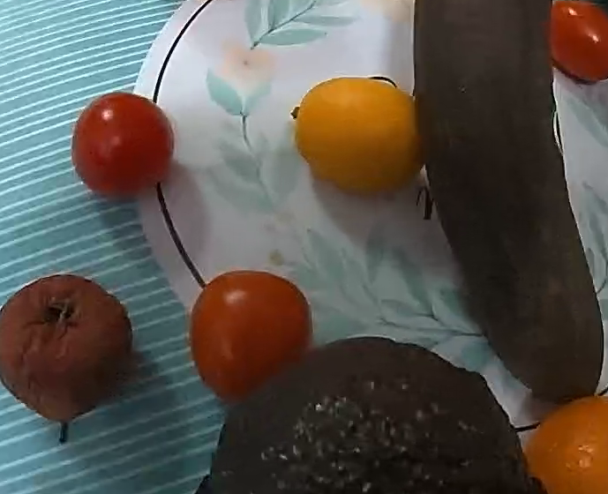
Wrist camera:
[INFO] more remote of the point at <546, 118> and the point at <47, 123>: The point at <47, 123>.
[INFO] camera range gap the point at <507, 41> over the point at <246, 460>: 1 inch.
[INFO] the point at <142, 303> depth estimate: 5 inches.
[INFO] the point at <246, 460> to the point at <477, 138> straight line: 3 inches.
